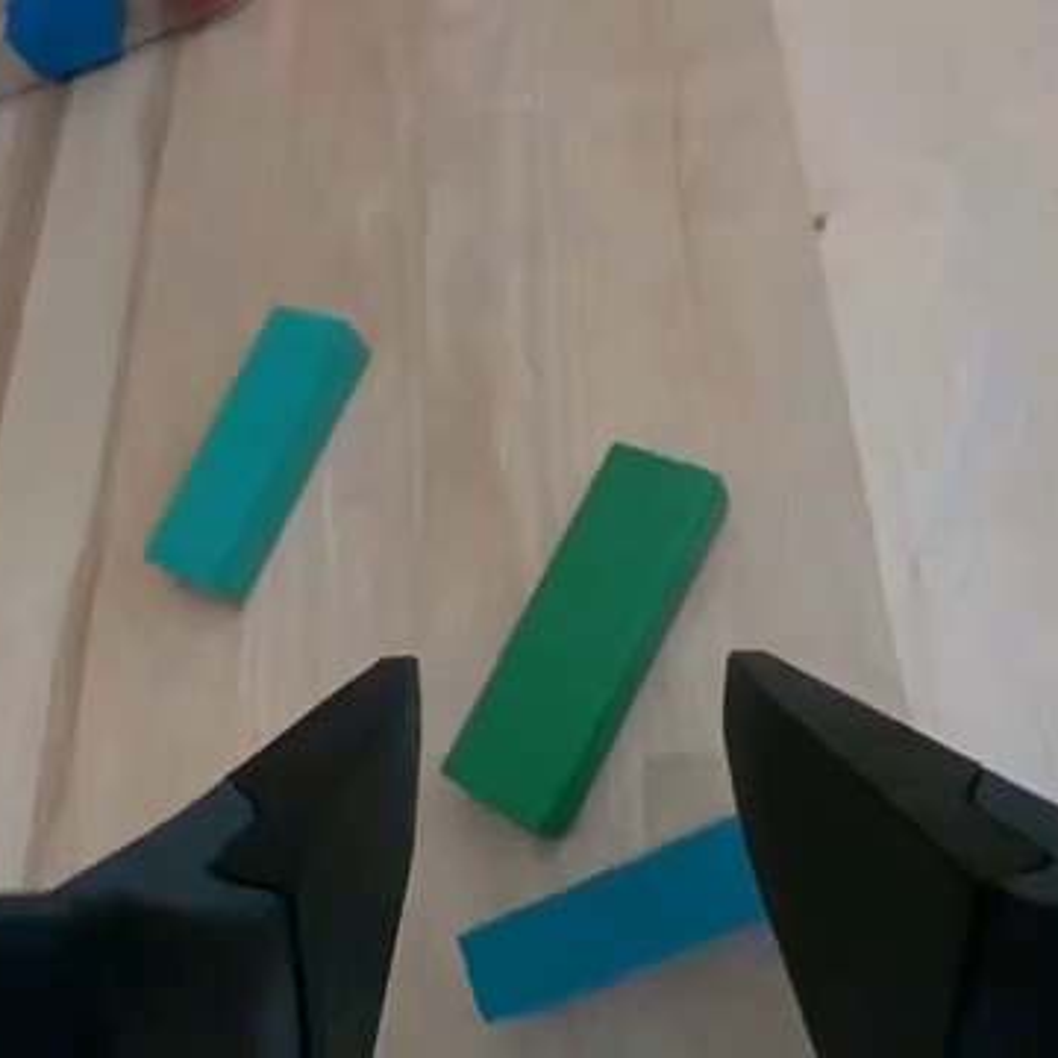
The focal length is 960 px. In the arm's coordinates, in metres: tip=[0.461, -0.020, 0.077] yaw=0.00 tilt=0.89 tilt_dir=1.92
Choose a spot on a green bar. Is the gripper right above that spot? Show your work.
Green bar: at (589, 630)
Where the gripper would land: (697, 813)
Error right in the picture ≈ -0.014 m
Error up in the picture ≈ 0.032 m
Picture right, in the arm's axes = (cos(yaw), sin(yaw)) = (cos(0.00), sin(0.00)) = (1.000, 0.000)
Picture up, in the arm's axes = (-sin(yaw), cos(yaw)) = (0.000, 1.000)
Move = error right * picture right + error up * picture up = -0.014 * (1.000, 0.000) + 0.032 * (0.000, 1.000) = (-0.014, 0.032) m
New position = tip + move = (0.461, -0.020) + (-0.014, 0.032) = (0.447, 0.012) m
Length of the move = sqrt((-0.014)^2 + 0.032^2) = 0.035 m
Lined up (within 0.02 m)? 0.035 >= 0.02, so no
